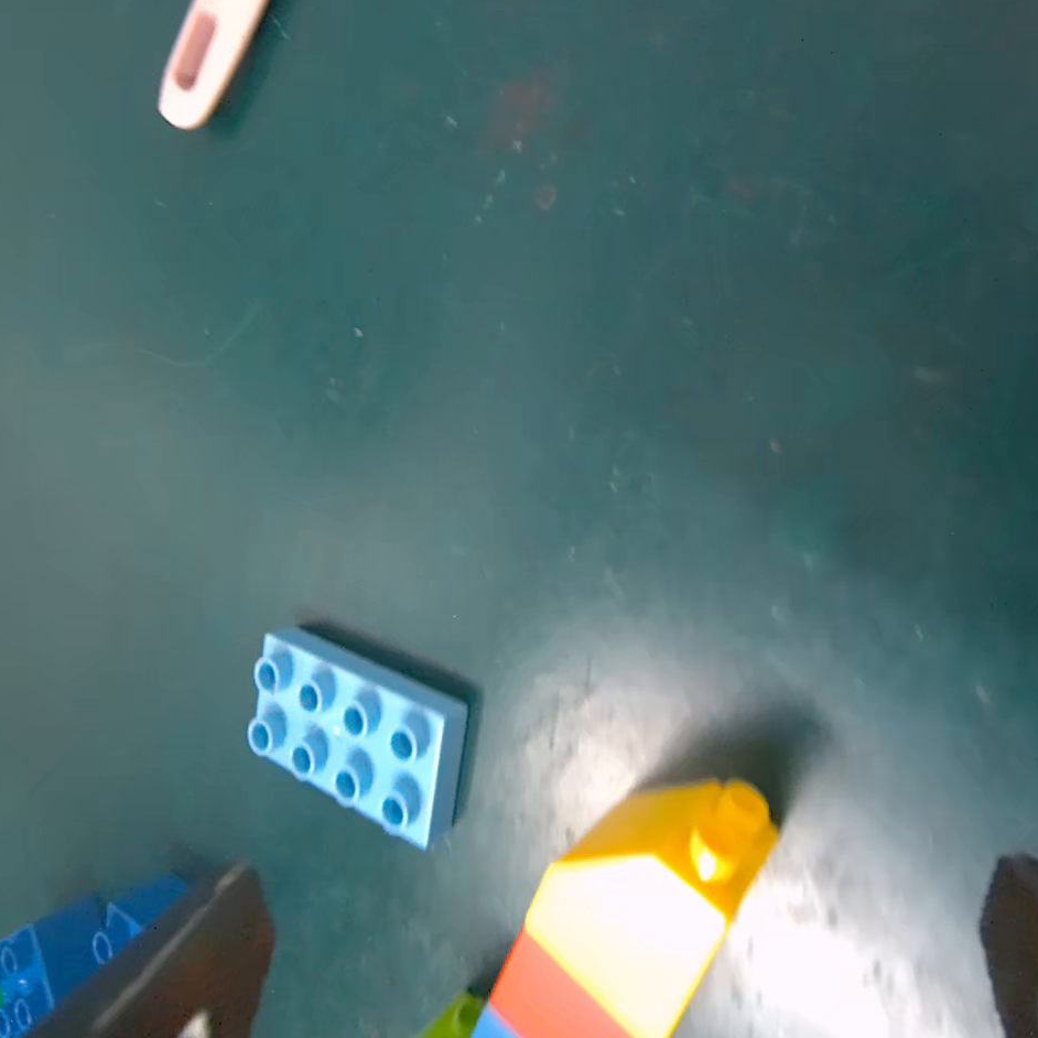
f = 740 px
The blue brick at [354, 727] width in centimeters?
Answer:
3.4 cm, roughly.
How far does the camera sit from the blue brick at [354, 727] in centimeters?
Answer:
Depth: 18.8 cm.
